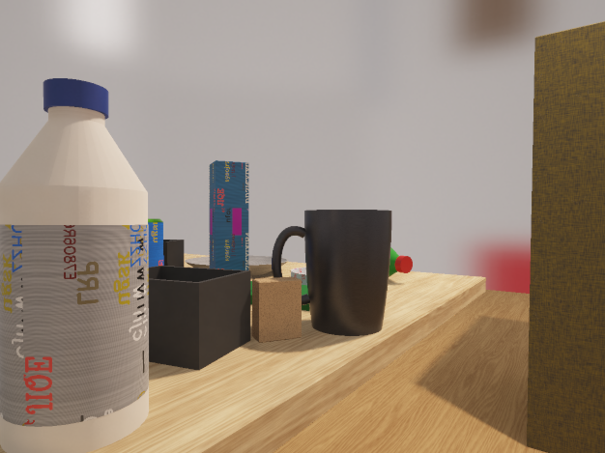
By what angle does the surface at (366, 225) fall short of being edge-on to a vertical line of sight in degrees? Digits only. 1
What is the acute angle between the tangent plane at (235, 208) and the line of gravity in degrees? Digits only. 0
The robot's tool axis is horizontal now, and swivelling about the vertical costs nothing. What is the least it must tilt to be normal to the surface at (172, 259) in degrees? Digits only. 0
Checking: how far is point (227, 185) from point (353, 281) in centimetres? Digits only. 31.6
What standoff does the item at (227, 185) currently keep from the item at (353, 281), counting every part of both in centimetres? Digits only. 21.2
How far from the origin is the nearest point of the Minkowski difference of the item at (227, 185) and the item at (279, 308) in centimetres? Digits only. 25.5
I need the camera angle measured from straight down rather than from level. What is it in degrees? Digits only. 89
